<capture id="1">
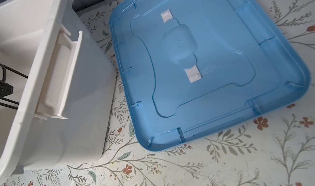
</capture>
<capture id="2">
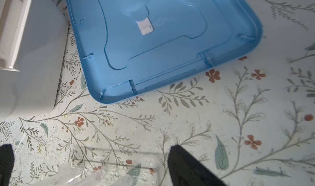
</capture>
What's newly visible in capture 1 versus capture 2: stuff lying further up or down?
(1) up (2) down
1
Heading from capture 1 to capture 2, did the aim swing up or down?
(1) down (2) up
1
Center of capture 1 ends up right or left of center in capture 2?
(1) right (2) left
2
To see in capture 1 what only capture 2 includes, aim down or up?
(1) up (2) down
2
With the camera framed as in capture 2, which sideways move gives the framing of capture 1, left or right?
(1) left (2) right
1
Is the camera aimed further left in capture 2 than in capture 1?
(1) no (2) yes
1
